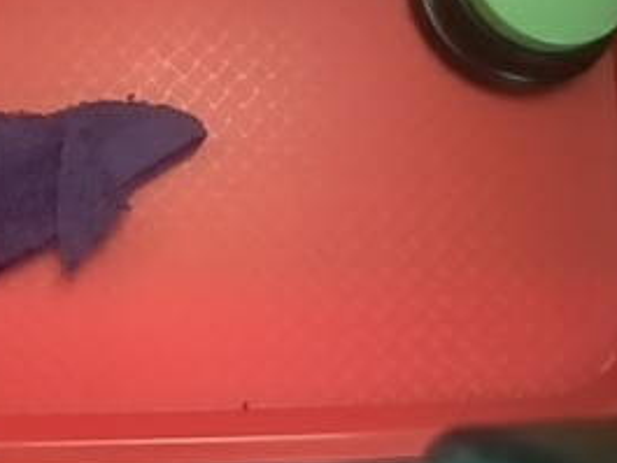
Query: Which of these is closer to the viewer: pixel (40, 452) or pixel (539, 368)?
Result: Pixel (40, 452)
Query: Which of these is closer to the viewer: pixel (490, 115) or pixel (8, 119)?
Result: Pixel (8, 119)
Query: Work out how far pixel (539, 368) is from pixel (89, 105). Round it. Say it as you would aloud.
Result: Twenty-one centimetres
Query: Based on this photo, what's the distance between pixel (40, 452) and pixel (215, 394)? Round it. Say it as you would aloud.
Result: Seven centimetres
